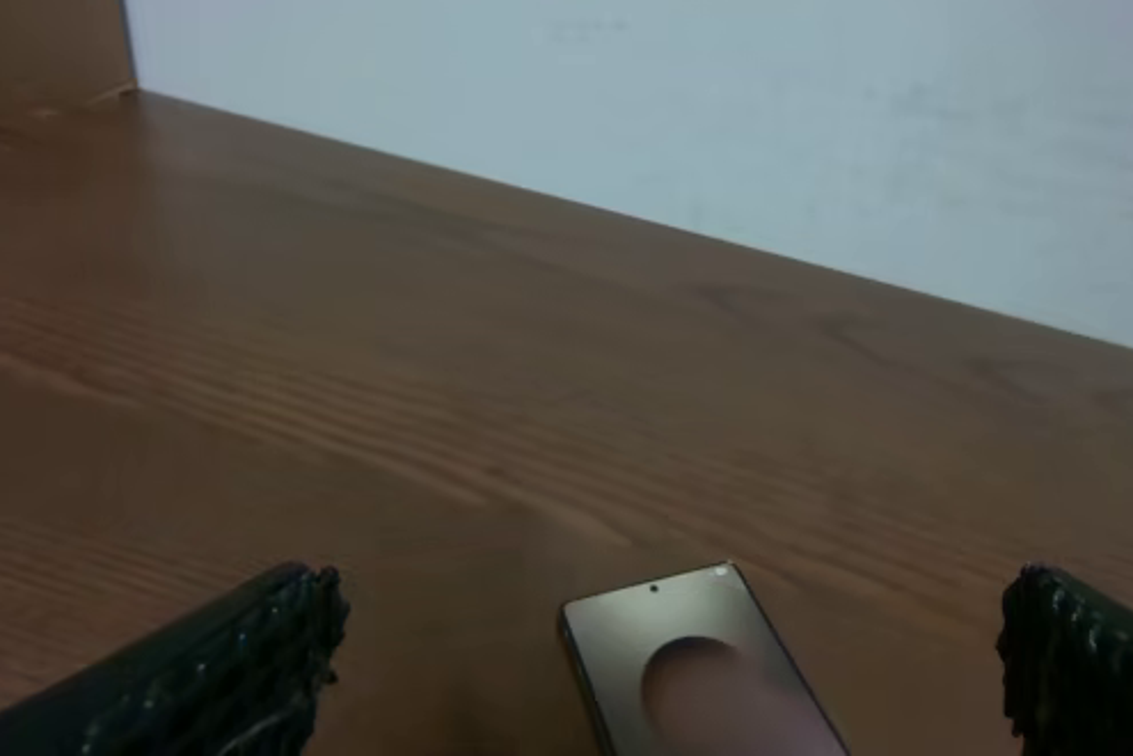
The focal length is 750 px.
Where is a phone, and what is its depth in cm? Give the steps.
Position in the image: (696, 690)
Edge pixels: (590, 710), (789, 656)
Size in the image = √((789 - 590)² + (710 - 656)²) = 206 px
Real size ≈ 7.6 cm
Depth = focal length × real size / size in the image = 750 × 7.6 / 206 = 27.7 cm
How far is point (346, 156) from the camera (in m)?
0.595
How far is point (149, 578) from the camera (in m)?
0.258
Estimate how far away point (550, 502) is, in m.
0.329
